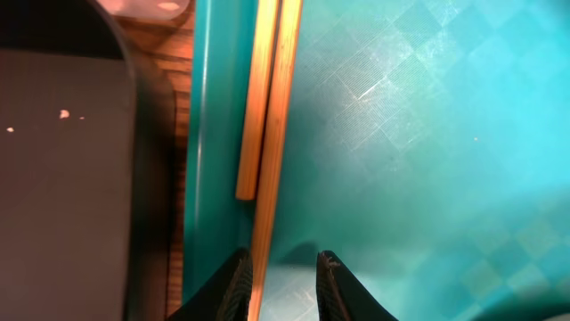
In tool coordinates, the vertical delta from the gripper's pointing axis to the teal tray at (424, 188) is 0.7 inches up.
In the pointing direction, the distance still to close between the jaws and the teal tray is 0.8 inches.
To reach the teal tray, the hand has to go right.
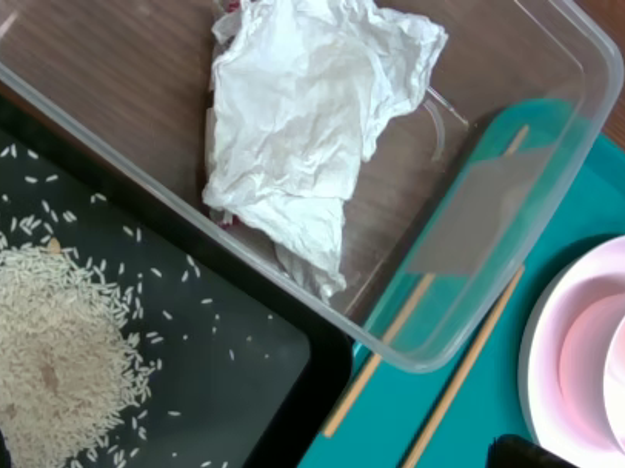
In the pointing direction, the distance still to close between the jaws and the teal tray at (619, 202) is 10.4 inches.
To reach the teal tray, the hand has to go right.
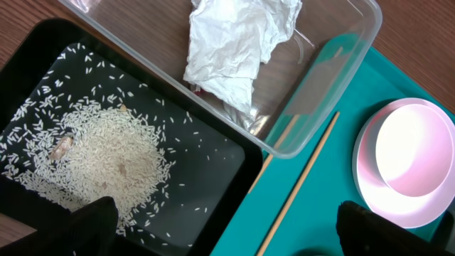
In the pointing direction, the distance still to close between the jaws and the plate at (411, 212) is 7.1 inches.
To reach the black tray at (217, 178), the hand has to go left.
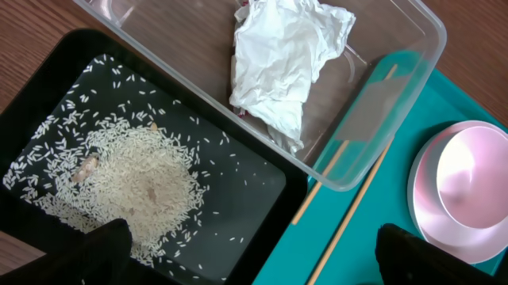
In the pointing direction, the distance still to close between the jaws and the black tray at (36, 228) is 4.3 inches.
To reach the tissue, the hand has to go right.
